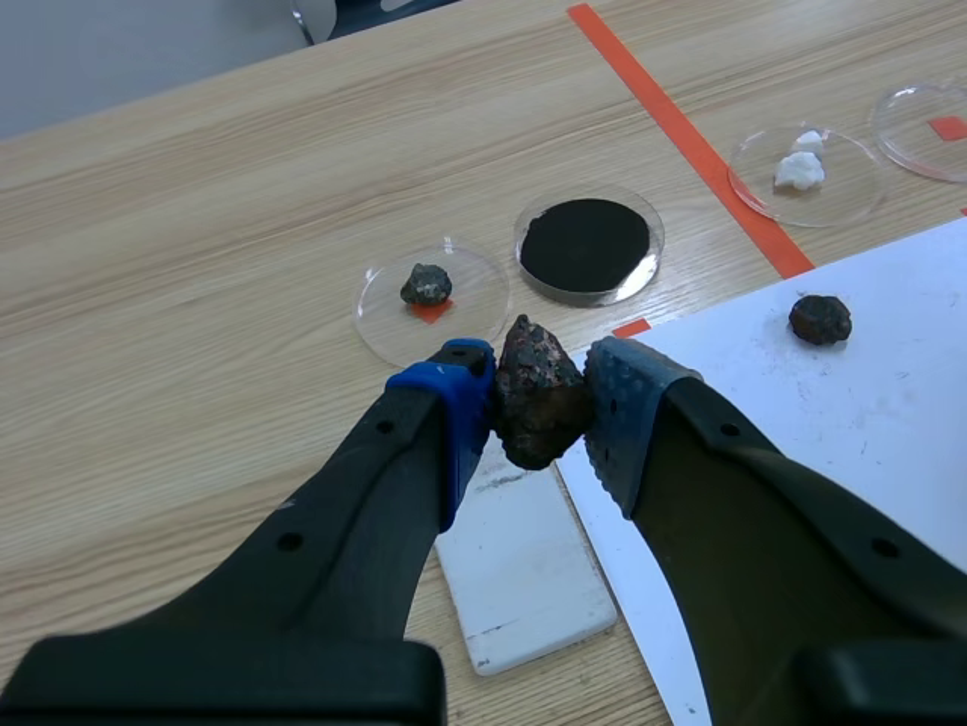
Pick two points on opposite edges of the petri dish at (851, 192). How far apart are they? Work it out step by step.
True span ≈ 9.1 cm
Opposite edges: (729, 174), (881, 174)
Span in the image = 881 − 729 = 152 px
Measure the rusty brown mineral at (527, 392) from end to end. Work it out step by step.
True span ≈ 2.7 cm
Opposite edges: (502, 356), (567, 449)
Span in the image = √((567 − 502)² + (449 − 356)²) = 113 px
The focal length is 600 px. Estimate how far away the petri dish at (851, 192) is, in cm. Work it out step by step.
Distance from the camera = focal length × true span ÷ span in the image = 600 × 9.1 ÷ 152 = 35.9 cm
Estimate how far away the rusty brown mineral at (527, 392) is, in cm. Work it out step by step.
Distance from the camera = focal length × true span ÷ span in the image = 600 × 2.7 ÷ 113 = 14.3 cm
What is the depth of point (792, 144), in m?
0.384
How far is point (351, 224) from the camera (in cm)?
39.5
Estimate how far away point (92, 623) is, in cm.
27.4
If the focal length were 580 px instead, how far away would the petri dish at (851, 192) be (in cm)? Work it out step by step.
Distance from the camera = focal length × true span ÷ span in the image = 580 × 9.1 ÷ 152 = 34.7 cm
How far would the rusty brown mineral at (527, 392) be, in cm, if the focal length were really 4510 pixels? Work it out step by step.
Distance from the camera = focal length × true span ÷ span in the image = 4510 × 2.7 ÷ 113 = 107.8 cm
